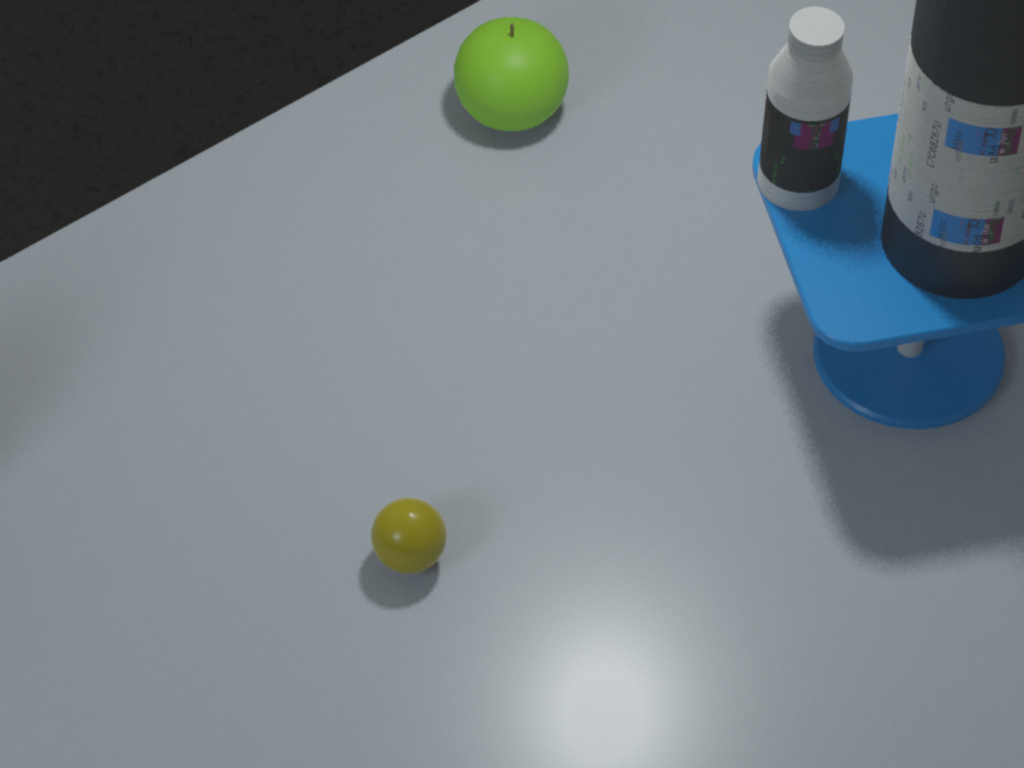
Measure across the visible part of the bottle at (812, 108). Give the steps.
Physical size: about 4.6 cm
Edges: (765, 103), (848, 113)
Size in the image = sqrt((848 - 765)^2 + (113 - 103)^2) = 84 px
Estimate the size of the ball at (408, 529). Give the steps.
Physical size: about 4.2 cm
Edges: (408, 498), (408, 573)
Size in the image = 573 - 498 = 75 px
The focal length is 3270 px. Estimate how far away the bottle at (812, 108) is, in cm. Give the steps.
Depth = focal length * physical size / size in the image = 3270 * 4.6 / 84 = 179.1 cm
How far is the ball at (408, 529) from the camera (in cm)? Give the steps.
Depth = focal length * physical size / size in the image = 3270 * 4.2 / 75 = 183.1 cm
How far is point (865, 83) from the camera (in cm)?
210.3
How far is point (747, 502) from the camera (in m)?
1.89
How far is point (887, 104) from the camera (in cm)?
209.1
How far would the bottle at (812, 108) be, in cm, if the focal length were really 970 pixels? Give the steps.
Depth = focal length * physical size / size in the image = 970 * 4.6 / 84 = 53.1 cm
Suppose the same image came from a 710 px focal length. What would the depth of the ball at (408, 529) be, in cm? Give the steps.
Depth = focal length * physical size / size in the image = 710 * 4.2 / 75 = 39.8 cm
